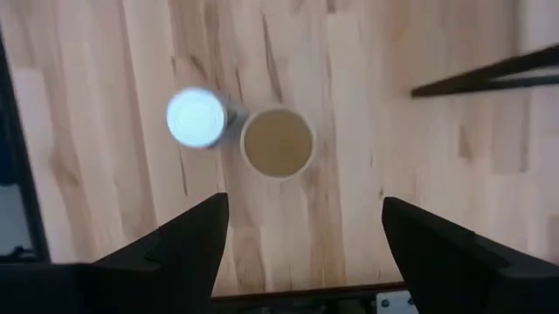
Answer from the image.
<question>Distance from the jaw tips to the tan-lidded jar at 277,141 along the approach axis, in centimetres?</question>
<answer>Looks like 11cm.</answer>
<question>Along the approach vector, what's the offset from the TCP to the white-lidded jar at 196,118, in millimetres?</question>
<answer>Roughly 119mm ahead of the tips.</answer>
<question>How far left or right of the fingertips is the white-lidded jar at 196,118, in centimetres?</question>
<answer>Approximately 8cm to the left.</answer>
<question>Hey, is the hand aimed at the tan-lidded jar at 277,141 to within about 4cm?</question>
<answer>Yes.</answer>
